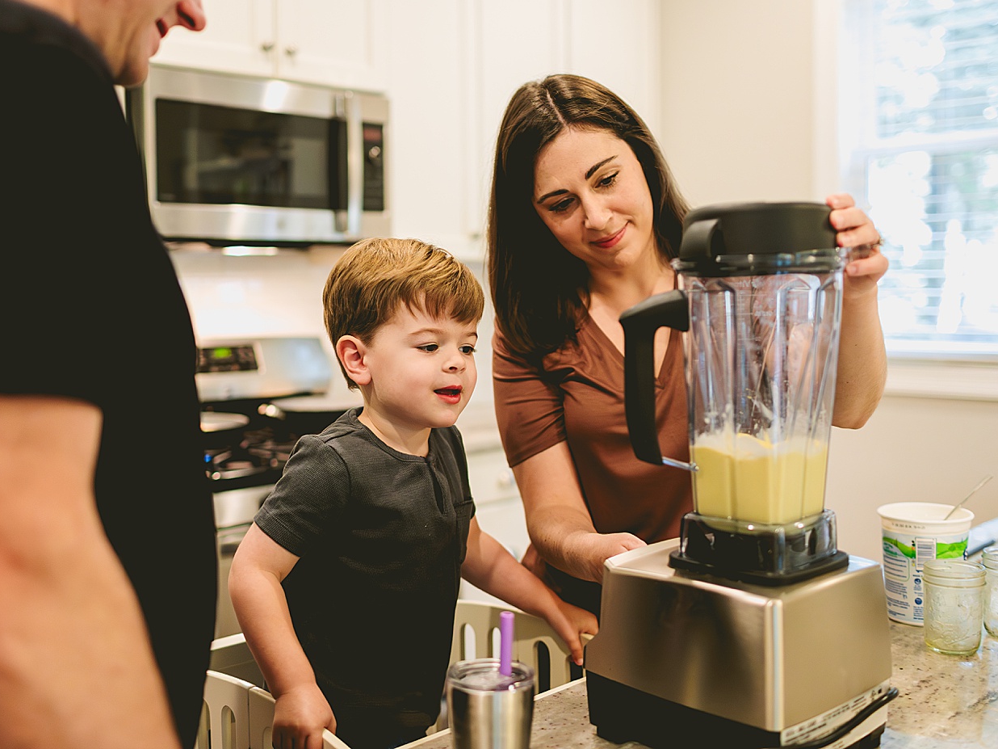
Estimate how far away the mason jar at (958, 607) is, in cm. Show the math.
Endpoints: (953, 559), (953, 654)
True size ≈ 11.0 cm
Size in pixels = 654 - 559 = 95 px
Focal length ≈ 890 px
Distance = focal length * true size / size in pixels = 890 * 11.0 / 95 = 103.1 cm
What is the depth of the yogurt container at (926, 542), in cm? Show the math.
Endpoints: (920, 502), (920, 626)
True size ≈ 16.2 cm
Size in pixels = 626 - 502 = 124 px
Distance = focal length * true size / size in pixels = 890 * 16.2 / 124 = 116.3 cm
